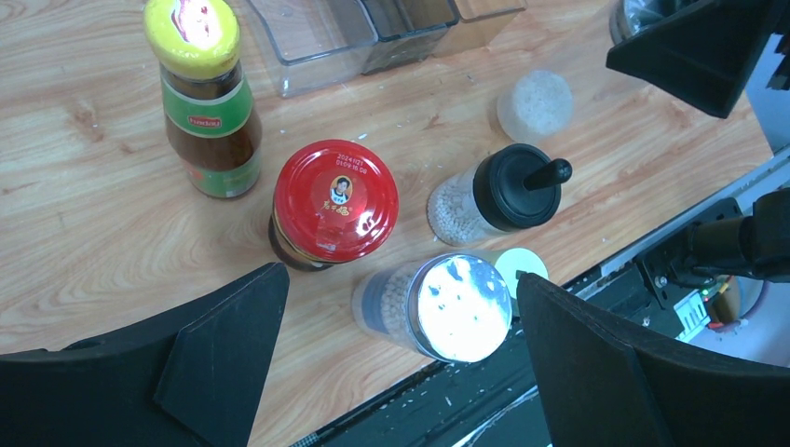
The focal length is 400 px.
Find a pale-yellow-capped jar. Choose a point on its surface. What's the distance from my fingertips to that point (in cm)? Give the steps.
Where the fingertips would meet: pixel (400, 277), depth ~ 14.9 cm
Pale-yellow-capped jar: pixel (193, 33), depth ~ 14.5 cm
Forward = object depth - fingertip depth = 14.5 - 14.9 = -0.4 cm
Right of the fingertips ~ -7.6 cm
Down from the fingertips ~ -9.0 cm
Total distance = sqrt(forward**2 + right**2 + down**2) = sqrt((-0.4)**2 + (-7.6)**2 + (-9.0)**2) = 11.8 cm
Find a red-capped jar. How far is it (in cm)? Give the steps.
Pixel: (335, 190)
Edges: (312, 144), (348, 262)
Span in pixels = sqrt((348 - 312)**2 + (262 - 144)**2) = 123 px
Physical span ~ 6.4 cm
Distance = focal length * physical span / span in pixels = 400 * 6.4 / 123 = 20.8 cm
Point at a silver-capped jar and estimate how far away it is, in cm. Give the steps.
Pixel: (431, 304)
Edges: (432, 259), (432, 357)
Span in pixels = 357 - 259 = 98 px
Physical span ~ 5.0 cm
Distance = focal length * physical span / span in pixels = 400 * 5.0 / 98 = 20.4 cm
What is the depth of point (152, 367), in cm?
7.2
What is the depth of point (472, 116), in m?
0.411
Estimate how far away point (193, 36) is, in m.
0.145
